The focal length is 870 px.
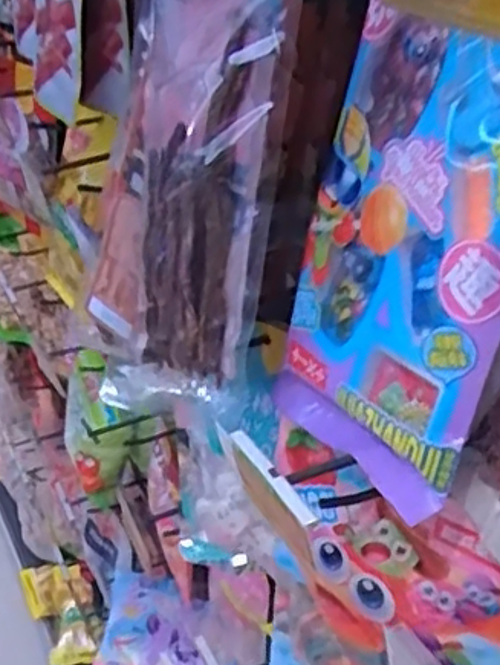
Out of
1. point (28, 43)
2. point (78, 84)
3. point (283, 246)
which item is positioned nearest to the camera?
point (283, 246)

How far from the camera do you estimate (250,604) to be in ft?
2.83

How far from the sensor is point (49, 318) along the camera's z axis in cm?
132.6

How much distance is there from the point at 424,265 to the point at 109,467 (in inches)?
27.28

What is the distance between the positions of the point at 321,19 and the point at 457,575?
0.31m

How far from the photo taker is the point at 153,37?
502 millimetres

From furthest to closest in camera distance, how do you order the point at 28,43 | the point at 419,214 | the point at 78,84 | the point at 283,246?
the point at 28,43, the point at 78,84, the point at 283,246, the point at 419,214

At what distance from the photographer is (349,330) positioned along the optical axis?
1.565 feet

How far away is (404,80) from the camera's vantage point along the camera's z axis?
444 mm

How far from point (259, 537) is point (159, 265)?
0.28 metres

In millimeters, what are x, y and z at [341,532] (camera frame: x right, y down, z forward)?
(56, 122, 519)

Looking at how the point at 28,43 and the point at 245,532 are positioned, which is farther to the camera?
the point at 28,43

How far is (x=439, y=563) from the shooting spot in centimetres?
47.9

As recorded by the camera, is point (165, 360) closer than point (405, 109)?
No

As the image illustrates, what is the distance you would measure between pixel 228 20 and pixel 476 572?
31.8 cm

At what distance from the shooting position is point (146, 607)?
99.5 centimetres

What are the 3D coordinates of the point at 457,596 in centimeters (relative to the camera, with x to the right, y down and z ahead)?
(11.7, 14.9, 47.7)

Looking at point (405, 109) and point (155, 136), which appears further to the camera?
point (155, 136)

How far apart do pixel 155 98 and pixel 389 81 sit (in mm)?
130

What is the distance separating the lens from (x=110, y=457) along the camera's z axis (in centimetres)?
102.8

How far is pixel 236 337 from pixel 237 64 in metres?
0.14

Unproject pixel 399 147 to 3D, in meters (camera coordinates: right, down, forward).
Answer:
(0.074, -0.090, 0.436)

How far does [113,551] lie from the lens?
1.24 m
